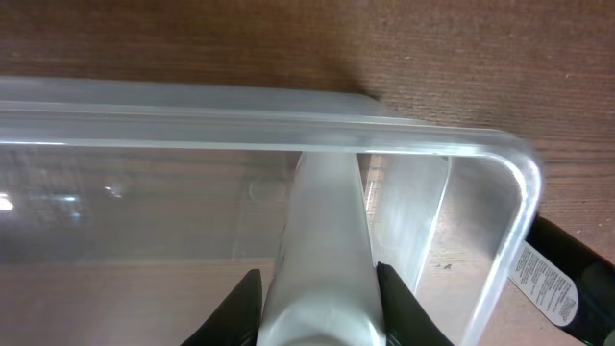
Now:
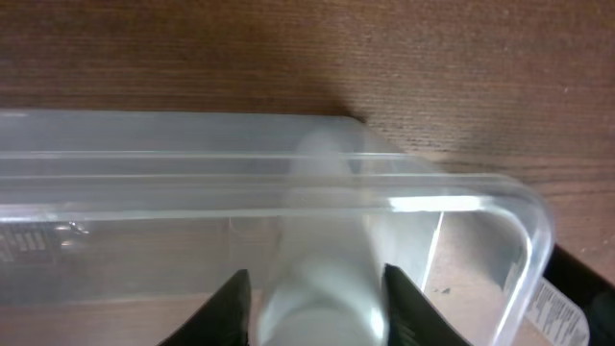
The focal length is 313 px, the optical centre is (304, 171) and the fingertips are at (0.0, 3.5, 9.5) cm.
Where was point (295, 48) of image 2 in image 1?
[317, 30]
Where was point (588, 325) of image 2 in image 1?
[577, 293]
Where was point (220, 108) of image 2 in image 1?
[246, 83]
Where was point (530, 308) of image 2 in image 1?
[526, 280]
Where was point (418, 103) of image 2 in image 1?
[427, 84]
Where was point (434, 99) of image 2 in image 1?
[443, 81]
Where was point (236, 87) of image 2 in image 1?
[262, 64]
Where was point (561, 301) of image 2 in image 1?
[554, 273]
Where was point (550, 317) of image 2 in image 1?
[543, 288]
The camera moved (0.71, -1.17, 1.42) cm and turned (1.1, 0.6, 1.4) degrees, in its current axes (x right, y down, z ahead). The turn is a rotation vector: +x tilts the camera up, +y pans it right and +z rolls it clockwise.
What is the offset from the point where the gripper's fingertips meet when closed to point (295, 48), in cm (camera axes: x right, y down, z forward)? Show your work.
Match in image 1: (317, 30)
Lens distortion: small
With the camera's turn undone = (317, 30) rotated by (-1.1, -0.6, -1.4) degrees = (310, 37)
Disparity in x = 310 − 295 = 15 px
Pixels from centre = 310 − 304 = 6 px
Depth = (focal length × move right − pixels from centre × move ahead) / disparity = (313 × 0.71 − 6 × 1.42) / 15 = (222.23 − 8.52) / 15 = 213.71 / 15 = 14.2 cm
Right of the camera = (x − centre x) × depth / focal length = (295 − 304) × 14.2 / 313 = -0.4 cm
Down from the camera = (y − centre y) × depth / focal length = (48 − 171) × 14.2 / 313 = -5.6 cm
From the fingertips = (right, down, depth) − fingertips = (-0.4, -5.6, 14.2) − (0.0, 3.5, 9.5) = (-0.4, -9.1, 4.7) cm
Between the fingers? no
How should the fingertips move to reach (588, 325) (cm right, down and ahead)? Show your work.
Match in image 1: (577, 293)
Lens distortion: small
With the camera's turn undone = (577, 293) rotated by (-1.1, -0.6, -1.4) degrees = (576, 292)
Disparity in y = 292 − 325 = -33 px
Pixels from centre = 292 − 171 = 121 px
Depth = (focal length × move down − pixels from centre × move ahead) / disparity = (313 × (-1.17) − 121 × 1.42) / (-33) = (-366.21 − 171.82) / (-33) = -538.03 / (-33) = 16.3 cm
Right of the camera = (x − centre x) × depth / focal length = (588 − 304) × 16.3 / 313 = 14.8 cm
Down from the camera = (y − centre y) × depth / focal length = (325 − 171) × 16.3 / 313 = 8.0 cm
From the fingertips = (right, down, depth) − fingertips = (14.8, 8.0, 16.3) − (0.0, 3.5, 9.5) = (14.8, 4.5, 6.8) cm
Between the fingers? no
